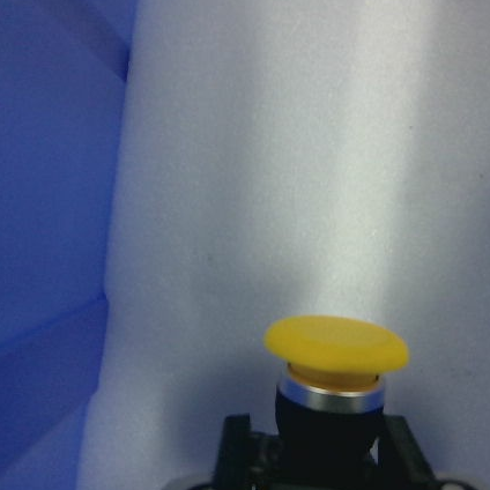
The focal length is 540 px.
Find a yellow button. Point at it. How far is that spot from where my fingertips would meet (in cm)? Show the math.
Where the fingertips would meet: pixel (314, 448), depth: about 16.0 cm
Yellow button: pixel (338, 353), depth: about 14.9 cm
Forward = object depth - fingertip depth = 14.9 - 16.0 = -1.1 cm
Right of the fingertips: about 0.6 cm
Down from the fingertips: about -3.1 cm
Straight-line distance = sqrt(forward^2 + right^2 + down^2) = sqrt((-1.1)^2 + 0.6^2 + (-3.1)^2) = 3.3 cm
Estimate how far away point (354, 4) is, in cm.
17.9
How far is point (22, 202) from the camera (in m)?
0.120
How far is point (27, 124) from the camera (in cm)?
11.7
